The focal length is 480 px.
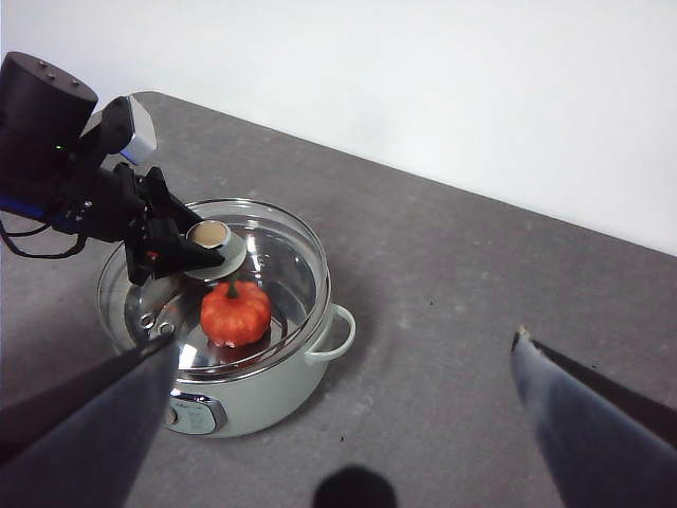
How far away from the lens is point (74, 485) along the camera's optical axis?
0.085 metres

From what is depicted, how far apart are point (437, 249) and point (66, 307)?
1.803 feet

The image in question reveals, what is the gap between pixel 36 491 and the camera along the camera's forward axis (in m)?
0.076

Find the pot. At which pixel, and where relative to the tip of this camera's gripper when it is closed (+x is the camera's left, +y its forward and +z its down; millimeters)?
[264,397], offset (82, 348, 120)

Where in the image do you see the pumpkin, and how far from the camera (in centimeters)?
(235,312), 53.8 centimeters

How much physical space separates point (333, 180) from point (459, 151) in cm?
23.3

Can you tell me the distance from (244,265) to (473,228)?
1.352 ft

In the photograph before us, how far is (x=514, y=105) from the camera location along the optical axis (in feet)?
2.475

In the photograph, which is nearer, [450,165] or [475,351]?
[475,351]

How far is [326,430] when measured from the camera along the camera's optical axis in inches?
21.82

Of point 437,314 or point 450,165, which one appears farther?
point 450,165

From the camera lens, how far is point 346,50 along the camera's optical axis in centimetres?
82.2

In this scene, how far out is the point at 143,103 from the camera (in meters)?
1.047

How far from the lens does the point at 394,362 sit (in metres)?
0.623

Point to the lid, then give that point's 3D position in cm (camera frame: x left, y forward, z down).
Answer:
(280, 255), at (8.2, 59.4, 0.4)

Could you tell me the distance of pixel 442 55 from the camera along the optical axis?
2.473 feet

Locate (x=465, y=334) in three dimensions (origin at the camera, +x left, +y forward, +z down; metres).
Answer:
(-0.165, 0.662, 0.114)

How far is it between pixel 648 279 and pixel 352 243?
0.466 meters

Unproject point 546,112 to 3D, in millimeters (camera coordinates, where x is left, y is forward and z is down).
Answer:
(-308, 740, -216)

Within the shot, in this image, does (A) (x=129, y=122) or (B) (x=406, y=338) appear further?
(B) (x=406, y=338)
